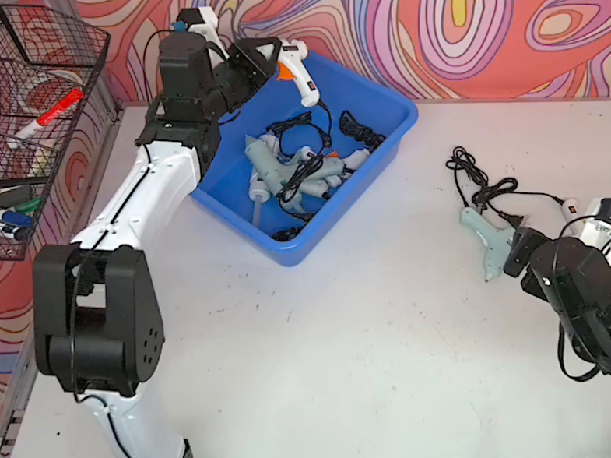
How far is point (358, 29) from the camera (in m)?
1.14
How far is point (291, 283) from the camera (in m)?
0.98
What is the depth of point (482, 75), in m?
1.22
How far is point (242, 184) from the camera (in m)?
1.07
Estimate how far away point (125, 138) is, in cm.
119.3
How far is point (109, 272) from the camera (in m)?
0.48
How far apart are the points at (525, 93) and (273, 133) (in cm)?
56.4
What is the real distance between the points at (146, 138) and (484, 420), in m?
0.61
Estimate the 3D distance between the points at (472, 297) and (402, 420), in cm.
22.6
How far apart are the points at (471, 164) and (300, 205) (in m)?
0.34
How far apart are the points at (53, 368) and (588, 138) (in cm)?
104.7
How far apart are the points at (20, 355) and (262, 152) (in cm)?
51.7
